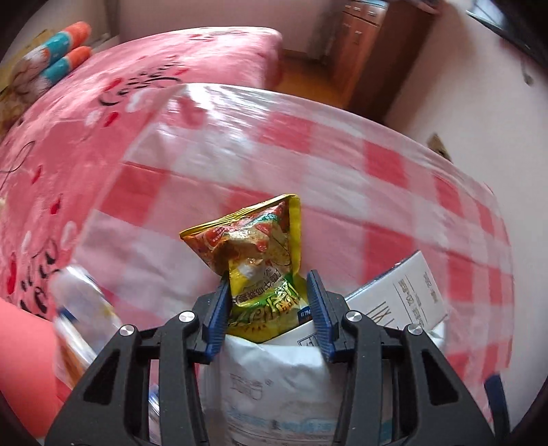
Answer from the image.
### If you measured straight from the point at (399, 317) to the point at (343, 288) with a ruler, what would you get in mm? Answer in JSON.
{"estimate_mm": 47}

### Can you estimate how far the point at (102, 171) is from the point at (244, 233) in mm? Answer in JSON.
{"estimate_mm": 331}

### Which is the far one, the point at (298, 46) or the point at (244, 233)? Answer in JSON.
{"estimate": "point at (298, 46)"}

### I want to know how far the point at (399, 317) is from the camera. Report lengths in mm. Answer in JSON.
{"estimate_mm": 106}

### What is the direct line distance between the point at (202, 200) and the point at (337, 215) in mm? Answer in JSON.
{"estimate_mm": 108}

